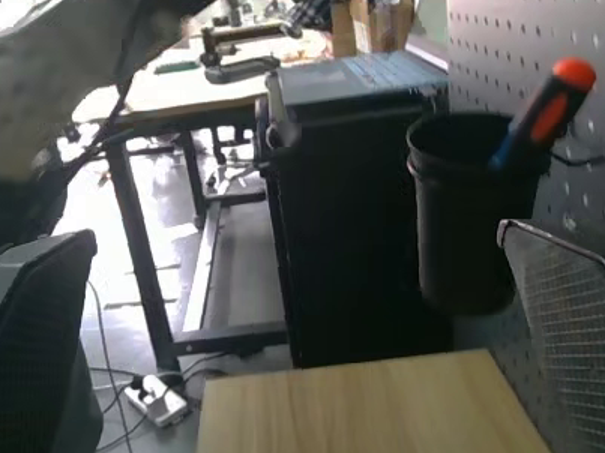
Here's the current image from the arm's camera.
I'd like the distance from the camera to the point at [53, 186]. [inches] 11.7 in.
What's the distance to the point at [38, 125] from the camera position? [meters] 0.270 m.
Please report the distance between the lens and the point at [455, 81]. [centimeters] 59.7 cm.
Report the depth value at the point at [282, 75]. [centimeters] 100.3 cm.
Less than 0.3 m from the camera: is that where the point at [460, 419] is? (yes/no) No.
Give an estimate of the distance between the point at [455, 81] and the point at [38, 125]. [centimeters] 43.9 cm.
